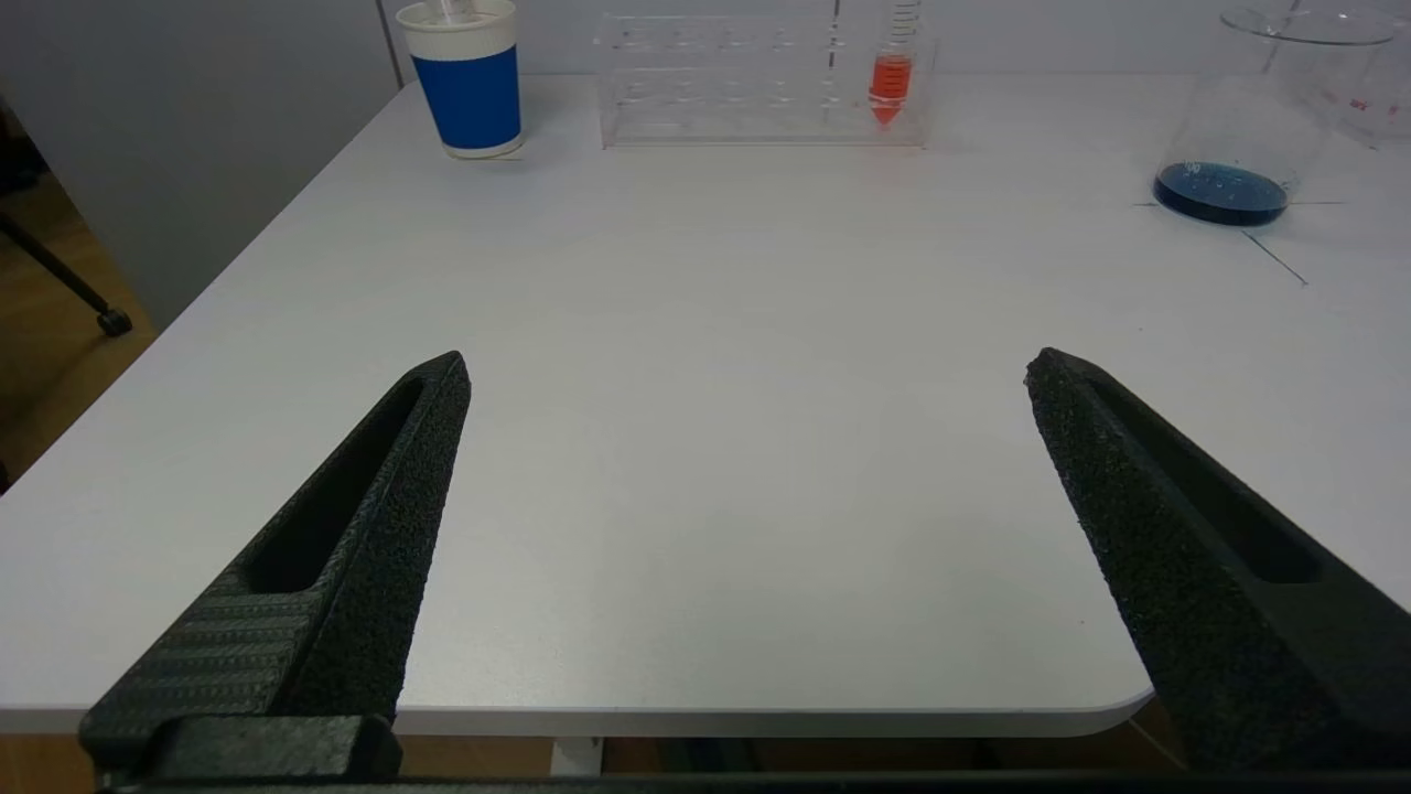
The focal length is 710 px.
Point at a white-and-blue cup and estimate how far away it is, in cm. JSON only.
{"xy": [463, 51], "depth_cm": 46.3}
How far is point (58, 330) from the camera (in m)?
1.77
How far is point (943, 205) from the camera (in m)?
0.45
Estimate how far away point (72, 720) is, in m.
0.21
